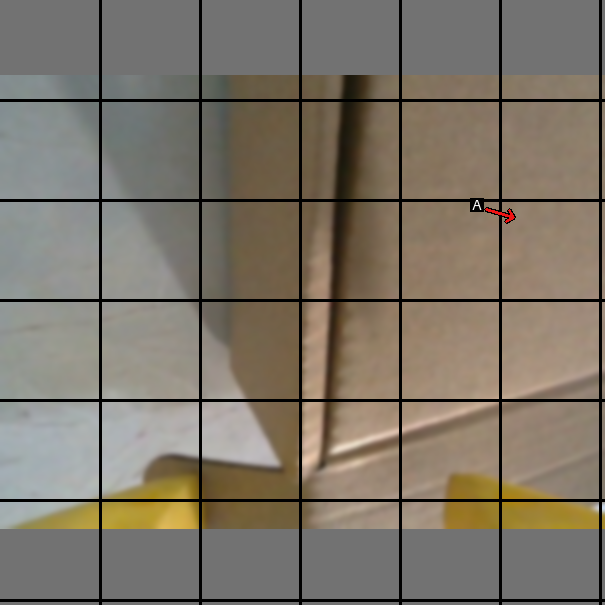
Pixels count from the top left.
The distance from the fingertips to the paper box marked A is 0.064 m.
